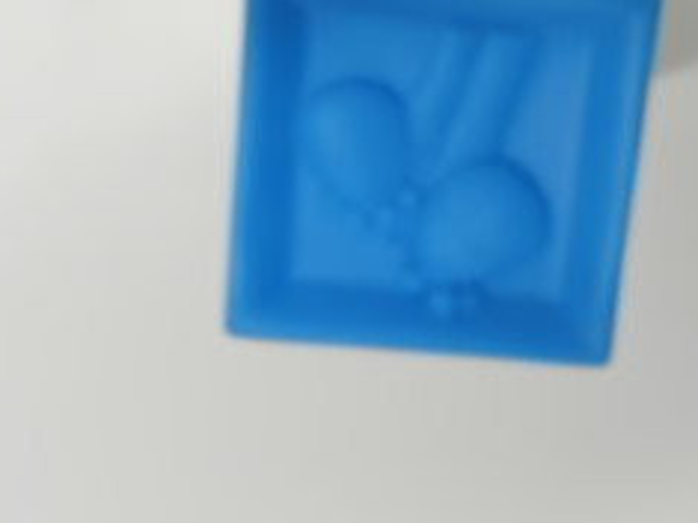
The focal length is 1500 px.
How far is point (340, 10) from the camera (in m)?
0.195
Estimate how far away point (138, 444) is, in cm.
33.2
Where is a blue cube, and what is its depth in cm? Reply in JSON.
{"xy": [447, 57], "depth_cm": 19.7}
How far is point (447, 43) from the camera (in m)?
0.196
